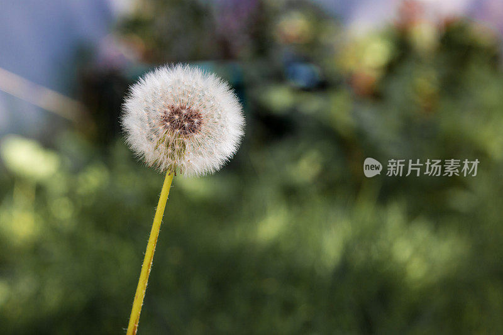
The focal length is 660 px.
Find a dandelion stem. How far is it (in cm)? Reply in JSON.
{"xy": [148, 256], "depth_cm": 21.2}
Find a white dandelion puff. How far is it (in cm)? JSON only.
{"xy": [183, 120], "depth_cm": 25.0}
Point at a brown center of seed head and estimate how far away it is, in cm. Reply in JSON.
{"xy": [182, 120], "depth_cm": 25.0}
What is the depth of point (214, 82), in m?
0.257
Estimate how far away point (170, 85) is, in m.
0.251
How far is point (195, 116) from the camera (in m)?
0.256
